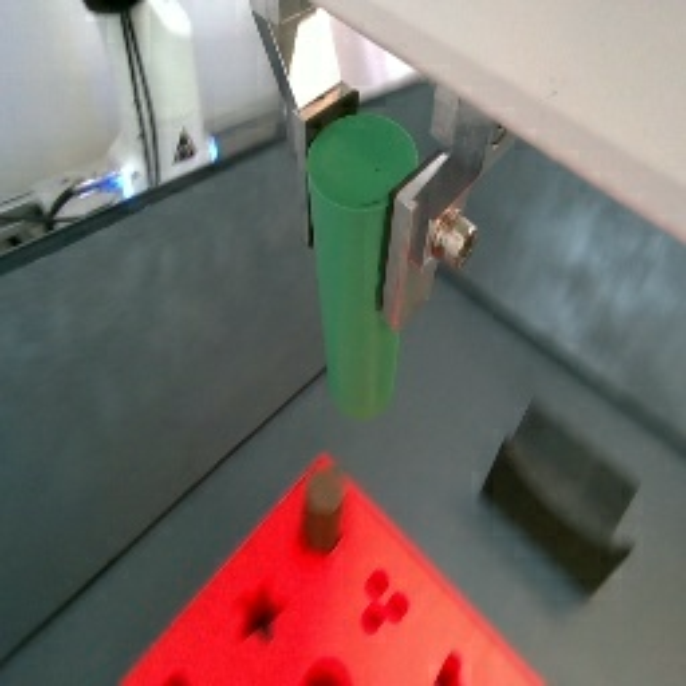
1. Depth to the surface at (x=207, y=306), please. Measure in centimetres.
44.2
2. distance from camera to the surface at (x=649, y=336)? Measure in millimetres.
528
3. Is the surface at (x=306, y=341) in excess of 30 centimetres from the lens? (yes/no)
yes
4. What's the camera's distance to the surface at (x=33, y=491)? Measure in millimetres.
346
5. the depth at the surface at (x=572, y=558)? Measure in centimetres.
39.2
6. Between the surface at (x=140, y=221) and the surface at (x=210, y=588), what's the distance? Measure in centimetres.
26.5
